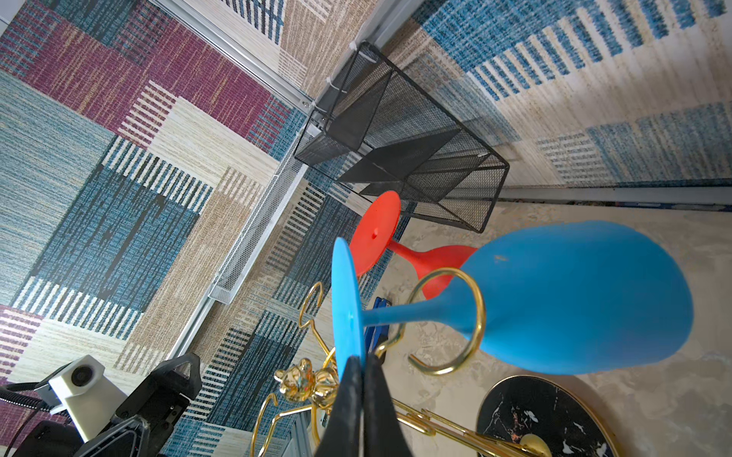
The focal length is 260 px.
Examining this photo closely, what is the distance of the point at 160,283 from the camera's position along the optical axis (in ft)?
2.06

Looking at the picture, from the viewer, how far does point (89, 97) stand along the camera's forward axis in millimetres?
542

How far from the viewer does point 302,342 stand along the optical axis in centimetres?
78.0

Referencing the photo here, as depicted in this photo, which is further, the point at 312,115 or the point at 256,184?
the point at 256,184

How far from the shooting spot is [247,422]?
74.5cm

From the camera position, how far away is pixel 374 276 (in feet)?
2.74

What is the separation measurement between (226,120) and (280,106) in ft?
0.46

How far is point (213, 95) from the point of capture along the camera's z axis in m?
0.63

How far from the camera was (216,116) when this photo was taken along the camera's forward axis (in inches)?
24.92

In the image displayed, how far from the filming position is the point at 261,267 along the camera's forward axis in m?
0.71

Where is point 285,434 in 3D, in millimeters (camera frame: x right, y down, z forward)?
(-235, 601, 788)

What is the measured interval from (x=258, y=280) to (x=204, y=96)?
1.483 ft

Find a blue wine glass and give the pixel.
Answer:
[574, 300]

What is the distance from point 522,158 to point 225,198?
0.66 m

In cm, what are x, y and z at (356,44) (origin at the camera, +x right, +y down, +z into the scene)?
(-0.7, -21.8, 33.0)

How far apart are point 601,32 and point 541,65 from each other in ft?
0.19

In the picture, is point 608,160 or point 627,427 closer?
point 627,427

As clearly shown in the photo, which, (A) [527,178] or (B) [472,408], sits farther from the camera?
(A) [527,178]
